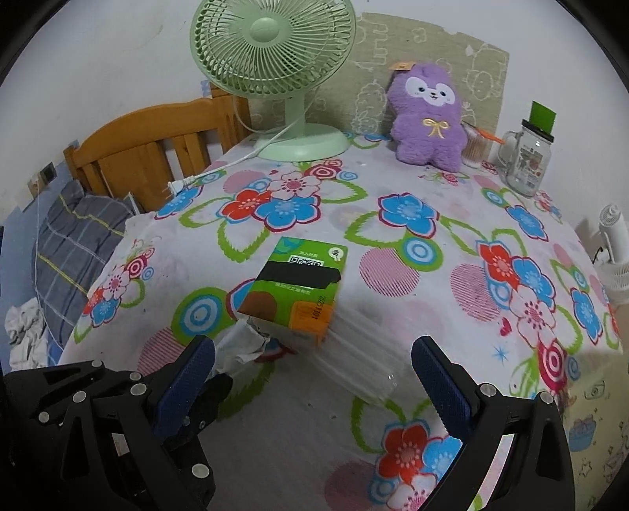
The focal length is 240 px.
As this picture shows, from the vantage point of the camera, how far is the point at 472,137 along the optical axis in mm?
326

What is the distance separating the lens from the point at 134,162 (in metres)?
0.56

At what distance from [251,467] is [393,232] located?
0.23 m

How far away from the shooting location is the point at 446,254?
212 mm

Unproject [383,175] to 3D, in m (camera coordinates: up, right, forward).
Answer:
(0.134, 0.102, 0.317)

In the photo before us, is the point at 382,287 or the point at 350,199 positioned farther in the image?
the point at 350,199

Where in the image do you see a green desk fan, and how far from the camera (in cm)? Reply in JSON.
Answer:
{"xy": [275, 71], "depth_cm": 22.1}

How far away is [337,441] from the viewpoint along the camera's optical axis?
116mm

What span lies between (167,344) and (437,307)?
0.21m

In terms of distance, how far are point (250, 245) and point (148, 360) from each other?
5.50 inches

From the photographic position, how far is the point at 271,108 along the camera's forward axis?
0.45 m

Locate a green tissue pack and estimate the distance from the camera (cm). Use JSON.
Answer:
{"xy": [299, 289], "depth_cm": 14.4}

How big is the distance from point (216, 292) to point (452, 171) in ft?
1.29

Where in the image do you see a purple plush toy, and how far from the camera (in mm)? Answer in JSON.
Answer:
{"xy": [429, 118], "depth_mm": 296}

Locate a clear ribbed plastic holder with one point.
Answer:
(362, 354)

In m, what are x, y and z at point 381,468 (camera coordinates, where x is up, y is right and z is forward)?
(-0.117, 0.040, 0.102)

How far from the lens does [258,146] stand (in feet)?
1.23

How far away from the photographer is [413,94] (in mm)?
295

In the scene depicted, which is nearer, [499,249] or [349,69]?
[499,249]

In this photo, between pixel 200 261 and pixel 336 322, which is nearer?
pixel 336 322

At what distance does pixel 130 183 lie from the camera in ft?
2.04

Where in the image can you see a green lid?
[542,118]
